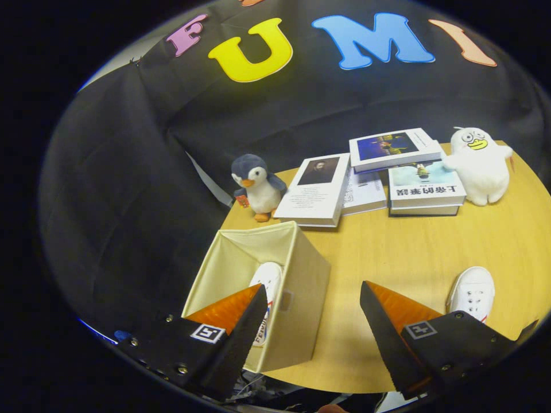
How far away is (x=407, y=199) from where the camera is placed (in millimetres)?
311

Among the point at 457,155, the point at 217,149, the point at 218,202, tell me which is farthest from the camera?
the point at 218,202

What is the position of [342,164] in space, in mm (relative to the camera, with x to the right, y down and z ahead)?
(194, -146, 519)

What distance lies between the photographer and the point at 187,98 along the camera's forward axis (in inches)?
28.19

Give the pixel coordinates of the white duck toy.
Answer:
(479, 167)

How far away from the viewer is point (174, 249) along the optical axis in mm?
900

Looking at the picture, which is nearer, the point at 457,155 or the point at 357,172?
the point at 457,155

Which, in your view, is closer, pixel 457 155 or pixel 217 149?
pixel 457 155

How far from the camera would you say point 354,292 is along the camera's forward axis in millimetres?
303

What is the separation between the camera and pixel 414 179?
0.33 meters

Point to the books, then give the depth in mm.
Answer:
(318, 189), 481 mm

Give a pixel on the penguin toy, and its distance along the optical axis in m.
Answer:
[256, 186], 0.543 m

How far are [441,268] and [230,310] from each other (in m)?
0.35

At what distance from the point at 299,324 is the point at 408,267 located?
235 mm

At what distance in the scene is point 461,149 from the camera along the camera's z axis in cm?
24.0

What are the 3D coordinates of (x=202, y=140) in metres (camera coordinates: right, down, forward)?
(-0.405, -0.399, 0.908)

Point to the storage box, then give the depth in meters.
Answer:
(301, 298), 0.247 meters

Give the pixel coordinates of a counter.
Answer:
(522, 252)

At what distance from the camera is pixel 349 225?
0.43 m

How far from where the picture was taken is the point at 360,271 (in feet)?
1.08

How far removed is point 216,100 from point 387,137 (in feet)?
2.40

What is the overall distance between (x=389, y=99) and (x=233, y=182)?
93.0 cm
